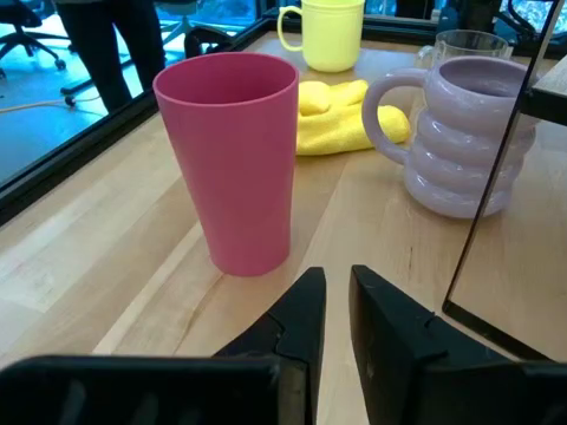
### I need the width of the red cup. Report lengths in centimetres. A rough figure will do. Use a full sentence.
The true width of the red cup is 7 centimetres.

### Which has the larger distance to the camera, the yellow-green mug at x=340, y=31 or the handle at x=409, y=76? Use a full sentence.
Between the yellow-green mug at x=340, y=31 and the handle at x=409, y=76, the more distant from the lens is the yellow-green mug.

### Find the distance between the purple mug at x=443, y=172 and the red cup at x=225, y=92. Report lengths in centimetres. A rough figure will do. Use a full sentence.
The distance from the purple mug at x=443, y=172 to the red cup at x=225, y=92 is 17 centimetres.

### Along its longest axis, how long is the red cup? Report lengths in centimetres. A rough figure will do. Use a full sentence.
Tip to tip, the red cup measures about 14 centimetres.

